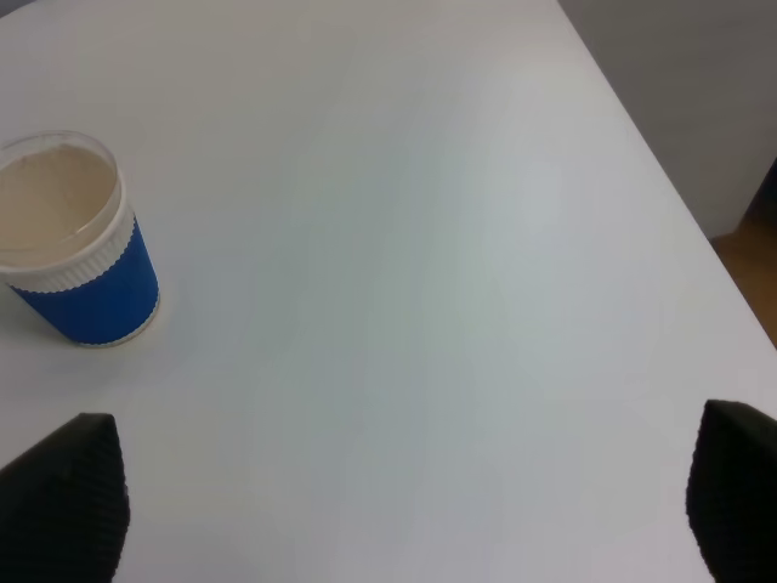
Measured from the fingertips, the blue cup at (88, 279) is 27.6 centimetres away.
